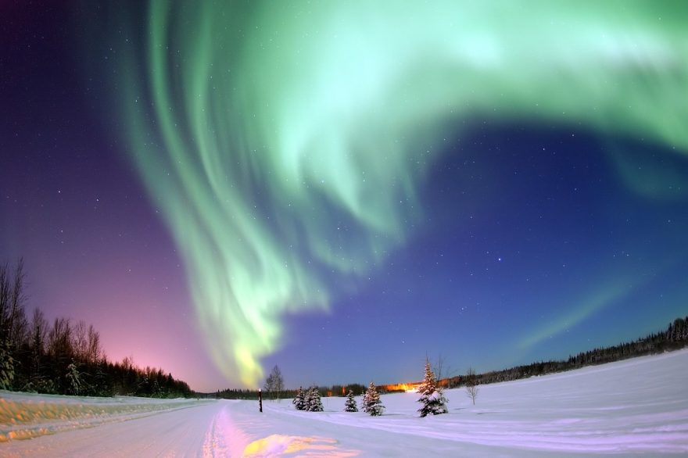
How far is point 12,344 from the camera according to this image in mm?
35000

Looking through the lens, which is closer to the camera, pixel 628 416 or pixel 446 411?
pixel 628 416

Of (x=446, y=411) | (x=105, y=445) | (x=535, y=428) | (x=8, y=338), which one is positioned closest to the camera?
(x=105, y=445)

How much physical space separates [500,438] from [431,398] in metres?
20.3

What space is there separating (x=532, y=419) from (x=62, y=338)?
2646 inches

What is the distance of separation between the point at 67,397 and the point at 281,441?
32569mm

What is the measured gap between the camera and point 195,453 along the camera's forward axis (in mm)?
9445

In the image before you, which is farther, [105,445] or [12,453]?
[105,445]

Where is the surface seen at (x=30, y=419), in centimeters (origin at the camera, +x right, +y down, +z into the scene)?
(-1551, 941, 1659)

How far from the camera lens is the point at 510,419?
775 inches

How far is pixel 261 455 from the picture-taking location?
8508 mm

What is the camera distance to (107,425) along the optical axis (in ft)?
58.4

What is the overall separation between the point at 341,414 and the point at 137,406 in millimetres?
23076

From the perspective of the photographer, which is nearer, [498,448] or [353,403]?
[498,448]

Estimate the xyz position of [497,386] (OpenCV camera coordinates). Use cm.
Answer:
(3397, 3483, 7425)

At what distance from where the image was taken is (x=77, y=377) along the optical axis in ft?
156

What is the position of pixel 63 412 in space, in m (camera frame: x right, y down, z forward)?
(-16.78, 10.98, 20.11)

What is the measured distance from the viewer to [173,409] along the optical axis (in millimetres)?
40781

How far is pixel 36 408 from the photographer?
17938 millimetres

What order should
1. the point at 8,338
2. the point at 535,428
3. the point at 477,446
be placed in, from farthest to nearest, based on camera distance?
the point at 8,338, the point at 535,428, the point at 477,446

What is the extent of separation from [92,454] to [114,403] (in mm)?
32473

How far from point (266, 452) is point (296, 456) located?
1.55 metres

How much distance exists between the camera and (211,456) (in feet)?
29.0
